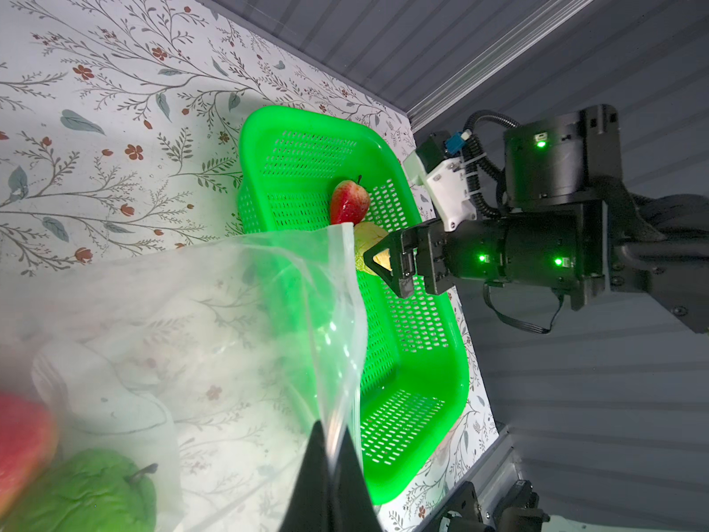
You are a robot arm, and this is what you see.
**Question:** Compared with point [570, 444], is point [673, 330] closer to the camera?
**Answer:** yes

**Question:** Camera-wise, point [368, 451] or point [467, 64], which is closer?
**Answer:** Point [368, 451] is closest.

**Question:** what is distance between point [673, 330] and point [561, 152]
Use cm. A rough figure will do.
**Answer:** About 50 cm.

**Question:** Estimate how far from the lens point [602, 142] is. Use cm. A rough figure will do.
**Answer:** Somewhere near 22 cm.

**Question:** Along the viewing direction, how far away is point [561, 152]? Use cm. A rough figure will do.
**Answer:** Somewhere near 22 cm.

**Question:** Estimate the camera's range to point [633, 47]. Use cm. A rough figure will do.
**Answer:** Point [633, 47] sits about 55 cm away.

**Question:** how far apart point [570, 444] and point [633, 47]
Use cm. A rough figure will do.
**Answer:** roughly 67 cm

